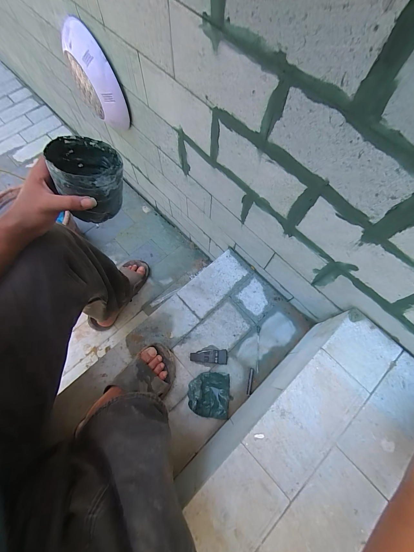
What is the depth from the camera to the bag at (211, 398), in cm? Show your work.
Opposite edges: (209, 371), (209, 418)
Actual span parallel to the image plane ≈ 10.6 cm
Span in the image = 418 - 371 = 47 px
Focal length ≈ 240 px
Distance = focal length * actual span / span in the image = 240 * 10.6 / 47 = 54.1 cm
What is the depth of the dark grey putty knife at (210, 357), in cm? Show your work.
Opposite edges: (189, 355), (227, 357)
Actual span parallel to the image plane ≈ 9.2 cm
Span in the image = sqrt((227 - 189)^2 + (357 - 355)^2) = 38 px
Distance = focal length * actual span / span in the image = 240 * 9.2 / 38 = 58.1 cm
